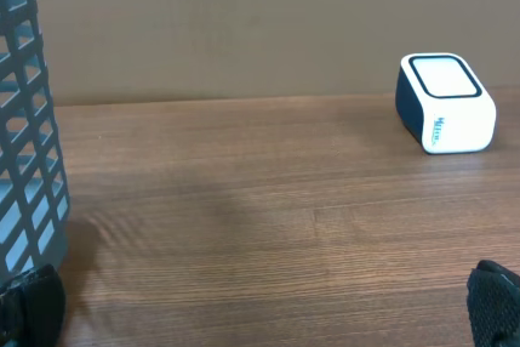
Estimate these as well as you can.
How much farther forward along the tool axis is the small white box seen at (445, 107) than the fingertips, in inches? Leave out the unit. 13.9
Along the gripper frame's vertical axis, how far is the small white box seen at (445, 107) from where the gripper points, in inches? 3.4 down
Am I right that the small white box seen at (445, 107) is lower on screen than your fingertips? no
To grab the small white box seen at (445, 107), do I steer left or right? right
